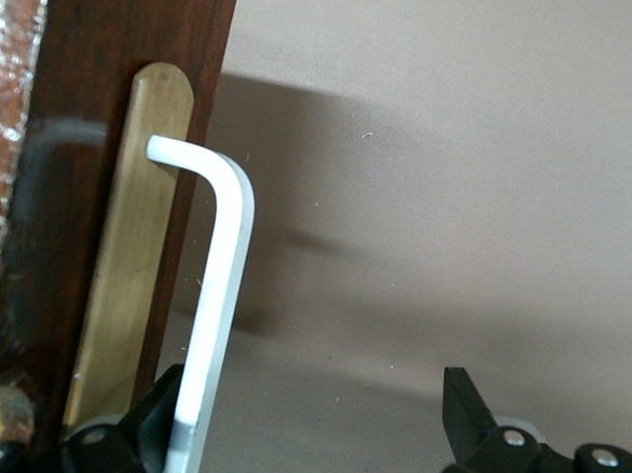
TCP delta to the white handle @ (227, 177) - 0.9 in left / 3.1 in up / 1.8 in back
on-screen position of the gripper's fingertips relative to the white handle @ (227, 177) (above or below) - below
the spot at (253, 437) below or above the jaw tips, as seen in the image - below
